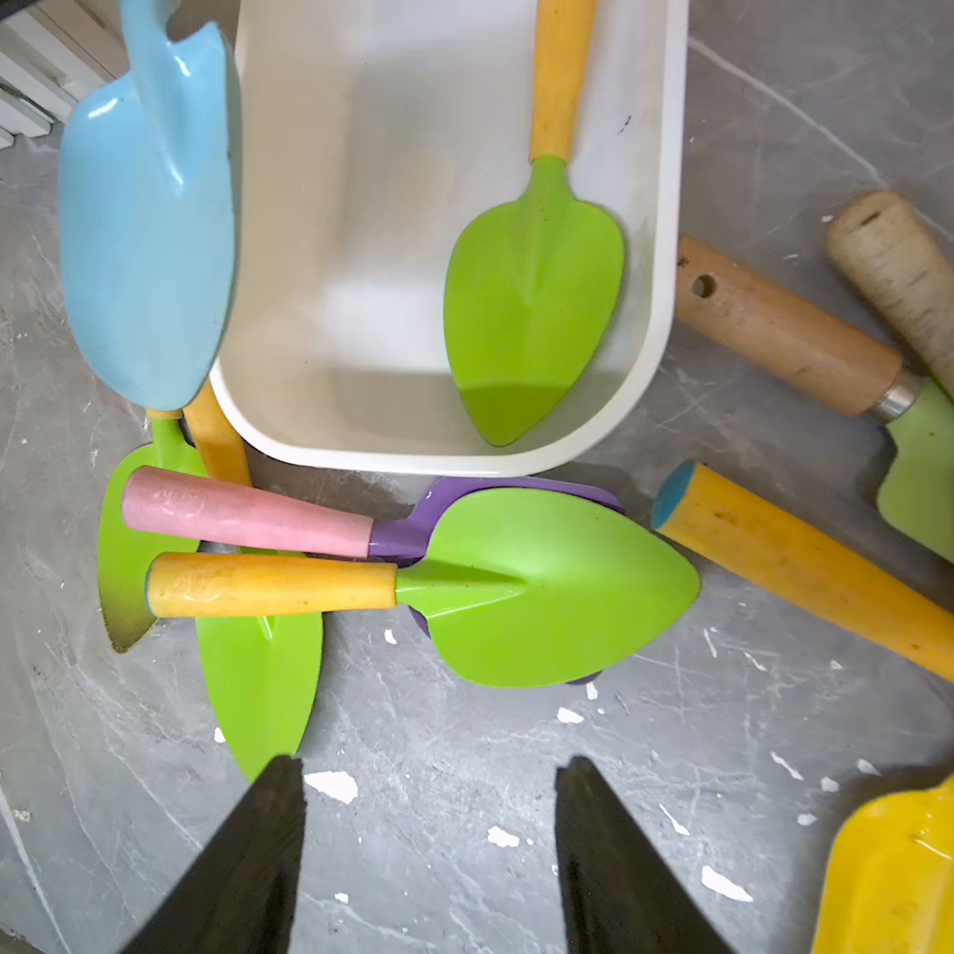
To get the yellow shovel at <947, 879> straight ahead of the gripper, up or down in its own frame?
down
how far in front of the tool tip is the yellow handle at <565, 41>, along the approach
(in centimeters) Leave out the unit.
18.9
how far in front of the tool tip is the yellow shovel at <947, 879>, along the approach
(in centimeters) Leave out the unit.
3.5
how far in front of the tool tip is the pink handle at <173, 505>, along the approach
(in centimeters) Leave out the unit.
12.8
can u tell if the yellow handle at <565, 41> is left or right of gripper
right
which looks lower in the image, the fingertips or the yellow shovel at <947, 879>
the yellow shovel at <947, 879>
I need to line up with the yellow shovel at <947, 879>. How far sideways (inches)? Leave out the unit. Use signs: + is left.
-6.5
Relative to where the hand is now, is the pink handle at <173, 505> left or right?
left
